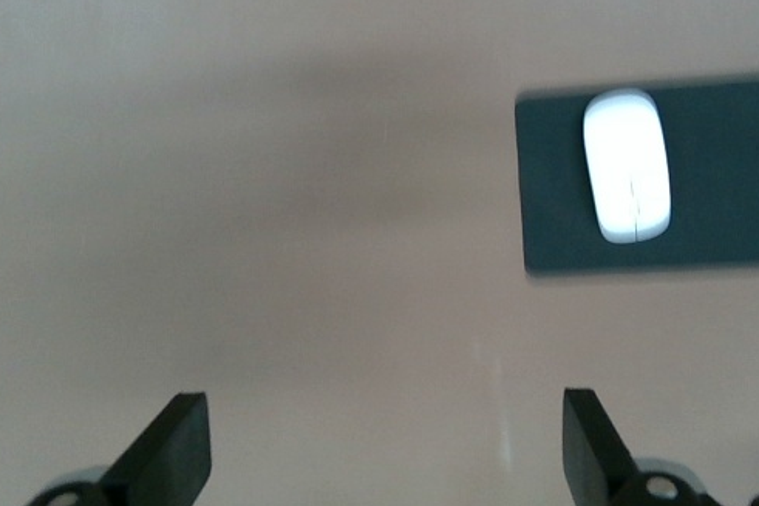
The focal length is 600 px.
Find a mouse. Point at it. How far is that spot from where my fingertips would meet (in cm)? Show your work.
Where the fingertips would meet: at (389, 400), depth ≈ 16.4 cm
Mouse: at (623, 124), depth ≈ 45.3 cm
Ahead = object depth - fingertip depth = 45.3 - 16.4 = 28.9 cm
Right of the fingertips ≈ 15.9 cm
Down from the fingertips ≈ -9.9 cm
Total distance = sqrt(ahead^2 + right^2 + down^2) = sqrt(28.9^2 + 15.9^2 + (-9.9)^2) = 34.4 cm
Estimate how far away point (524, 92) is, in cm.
46.6
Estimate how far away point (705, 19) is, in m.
0.435
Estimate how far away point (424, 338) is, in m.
0.547
